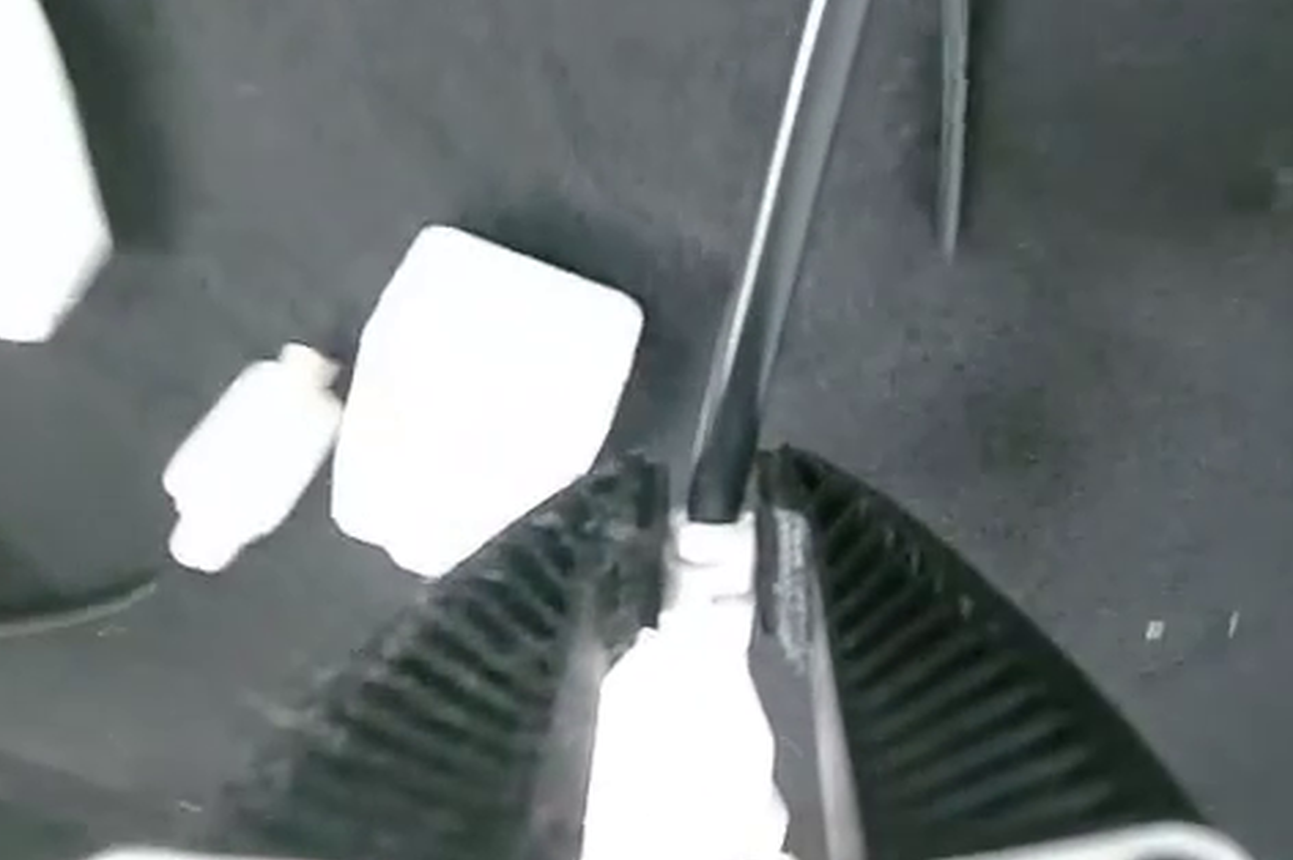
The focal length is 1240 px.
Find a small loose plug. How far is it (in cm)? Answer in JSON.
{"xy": [245, 453], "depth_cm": 16.6}
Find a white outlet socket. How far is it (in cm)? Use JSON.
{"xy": [475, 393], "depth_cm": 15.7}
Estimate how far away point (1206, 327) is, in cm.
15.6
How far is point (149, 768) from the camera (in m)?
0.250
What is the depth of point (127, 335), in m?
0.174
